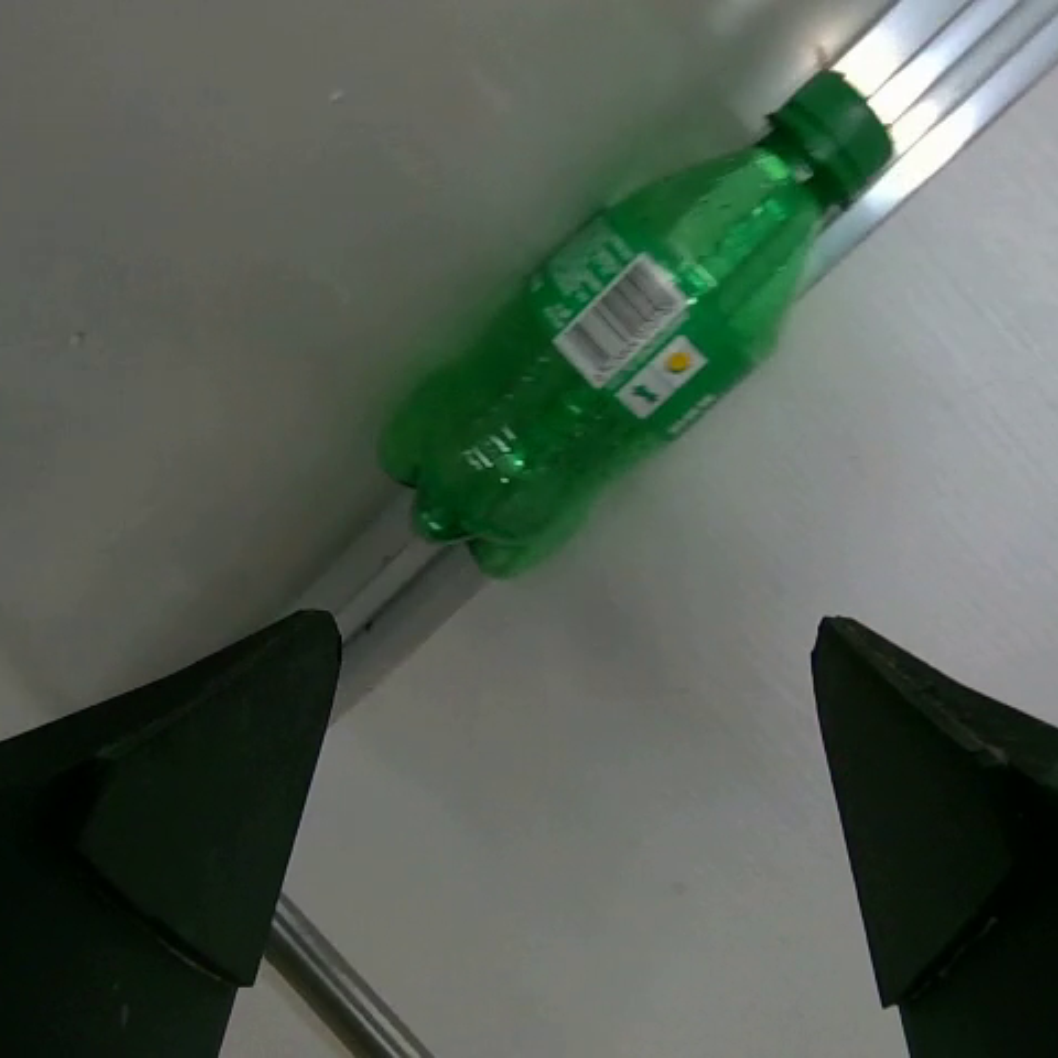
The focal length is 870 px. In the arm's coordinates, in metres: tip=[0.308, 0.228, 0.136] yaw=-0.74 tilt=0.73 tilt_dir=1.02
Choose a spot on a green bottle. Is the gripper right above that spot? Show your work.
Green bottle: pixel (620, 353)
Spot straight below the gripper: (660, 523)
Error right in the picture ≈ -0.005 m
Error up in the picture ≈ 0.050 m
Picture right, in the arm's axes = (cos(yaw), sin(yaw)) = (cos(-0.74), sin(-0.74)) = (0.738, -0.674)
Picture up, in the arm's axes = (-sin(yaw), cos(yaw)) = (0.674, 0.738)
Move = error right * picture right + error up * picture up = -0.005 * (0.738, -0.674) + 0.050 * (0.674, 0.738) = (0.030, 0.040) m
New position = tip + move = (0.308, 0.228) + (0.030, 0.040) = (0.338, 0.268) m
Length of the move = sqrt(0.030^2 + 0.040^2) = 0.050 m
Lined up (within 0.02 m)? 0.050 >= 0.02, so no
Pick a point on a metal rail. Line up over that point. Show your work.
Metal rail: pixel (355, 585)
Spot straight below the gripper: (660, 523)
Error right in the picture ≈ -0.107 m
Error up in the picture ≈ -0.025 m
Picture right, in the arm's axes = (cos(yaw), sin(yaw)) = (cos(-0.74), sin(-0.74)) = (0.738, -0.674)
Picture up, in the arm's axes = (-sin(yaw), cos(yaw)) = (0.674, 0.738)
Move = error right * picture right + error up * picture up = -0.107 * (0.738, -0.674) + (-0.025) * (0.674, 0.738) = (-0.096, 0.054) m
New position = tip + move = (0.308, 0.228) + (-0.096, 0.054) = (0.212, 0.282) m
Length of the move = sqrt((-0.096)^2 + 0.054^2) = 0.110 m
Lined up to begin with (within 0.02 m)? 0.110 >= 0.02, so no
